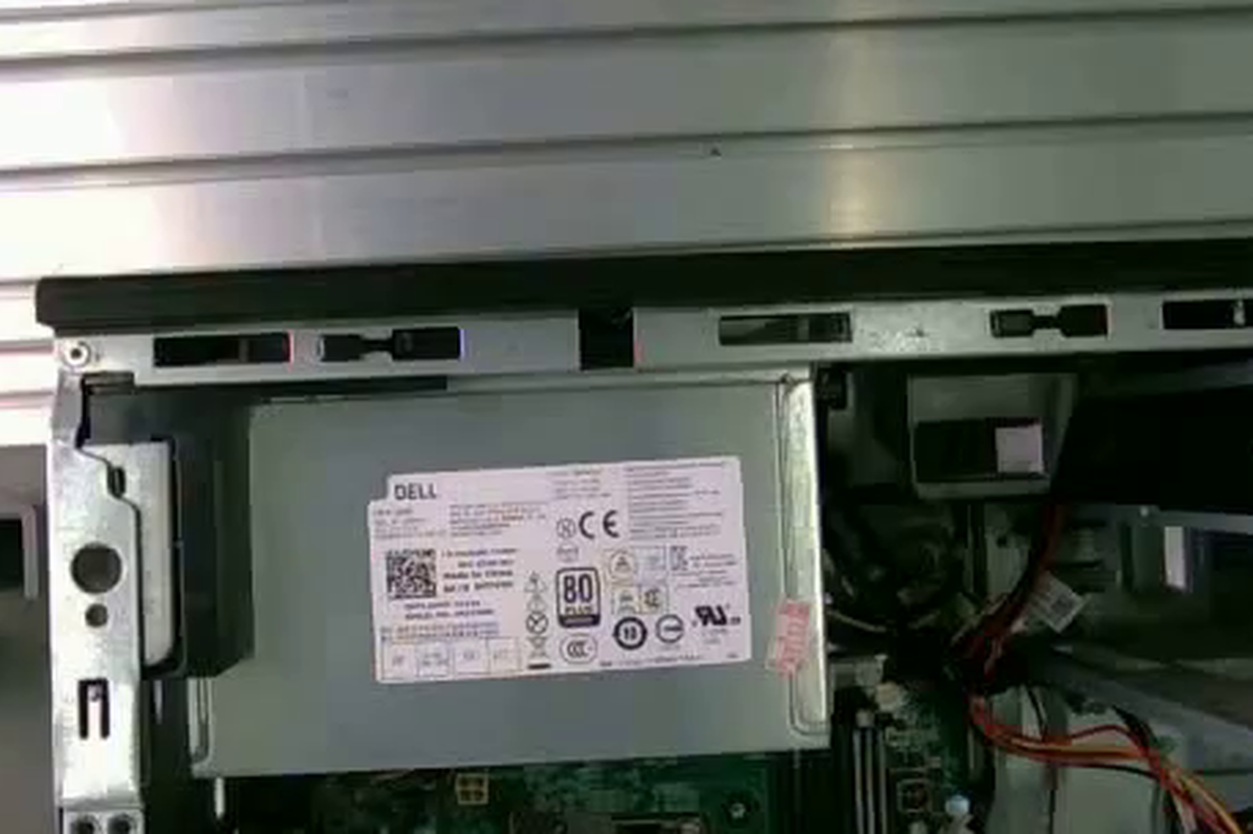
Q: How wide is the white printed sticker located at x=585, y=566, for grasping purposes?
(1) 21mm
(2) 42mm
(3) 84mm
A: 2
